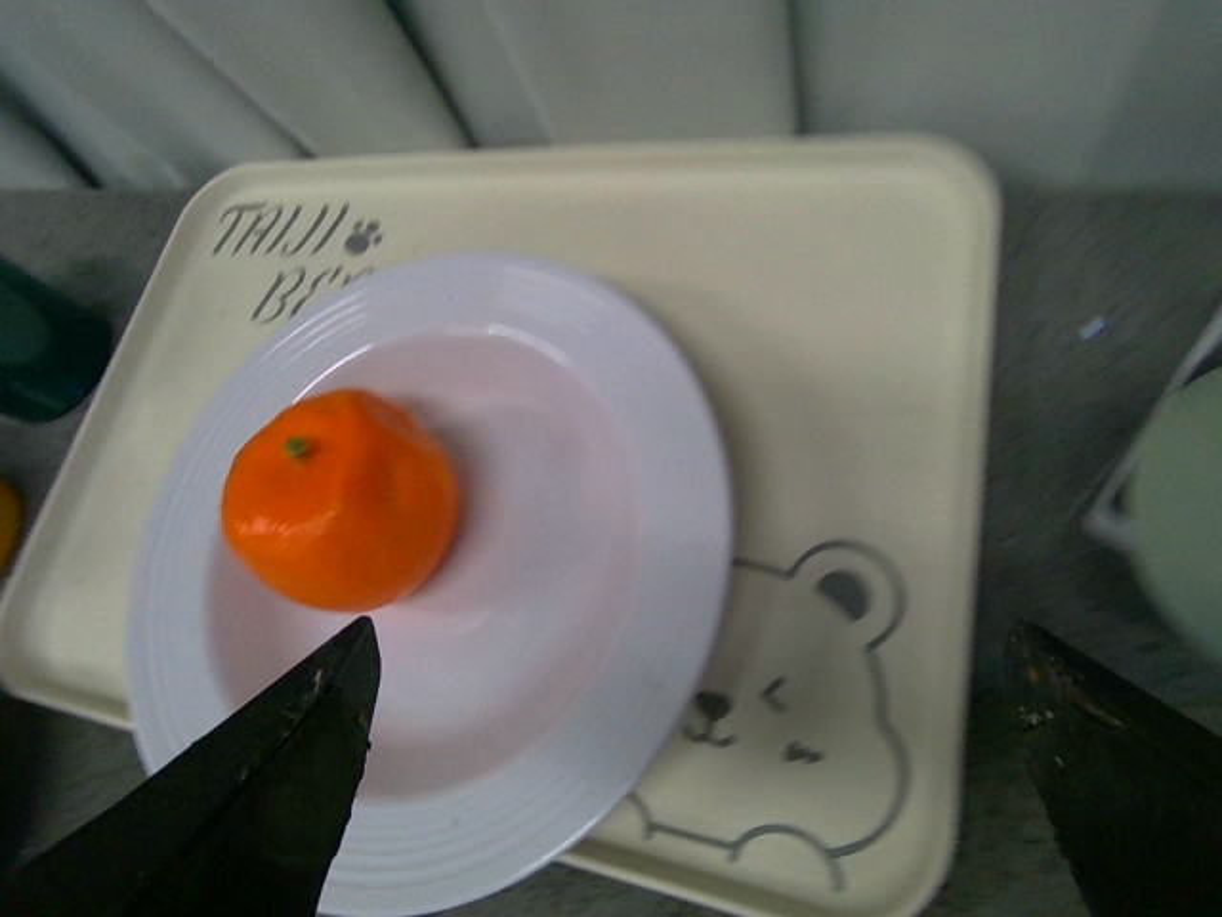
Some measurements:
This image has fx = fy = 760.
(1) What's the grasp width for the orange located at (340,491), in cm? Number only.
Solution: 7.2
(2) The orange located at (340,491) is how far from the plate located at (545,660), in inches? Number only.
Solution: 3.5
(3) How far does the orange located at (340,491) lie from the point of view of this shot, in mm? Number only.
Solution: 234
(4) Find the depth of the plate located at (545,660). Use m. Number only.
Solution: 0.260
